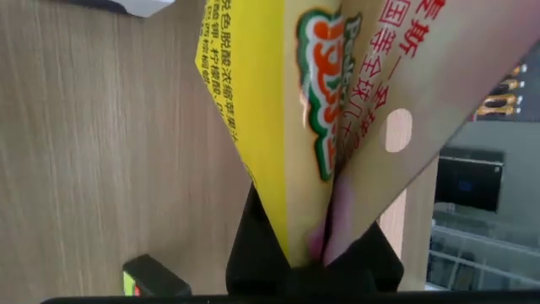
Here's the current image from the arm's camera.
The spot at (47, 257) is at a depth of 28.1 cm.
The spot at (15, 71) has a depth from the camera of 24.6 cm.
Comparing how far the spot at (23, 133) and the spot at (229, 154) are from the camera, the nearer is the spot at (23, 133).
The distance from the camera to the spot at (56, 201) is 28.2 cm.
The spot at (54, 20) lies at roughly 26.0 cm from the camera.
